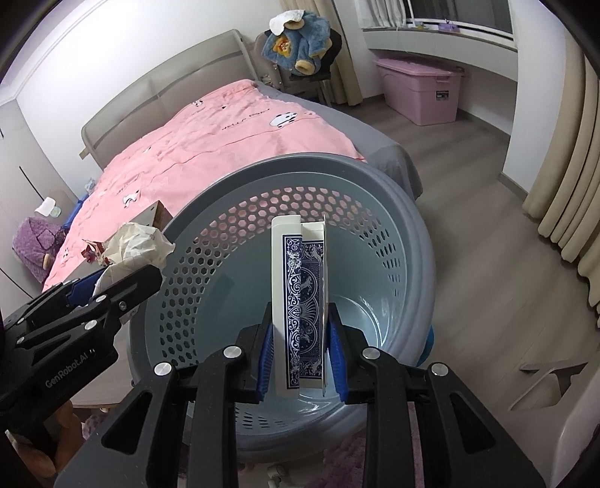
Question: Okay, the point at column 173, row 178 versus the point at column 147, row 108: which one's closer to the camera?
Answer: The point at column 173, row 178

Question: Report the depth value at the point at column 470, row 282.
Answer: 66.5 centimeters

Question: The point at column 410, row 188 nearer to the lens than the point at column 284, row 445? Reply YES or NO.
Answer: NO

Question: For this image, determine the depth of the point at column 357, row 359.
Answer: 7.5 centimeters

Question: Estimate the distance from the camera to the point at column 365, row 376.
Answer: 6.8 centimeters

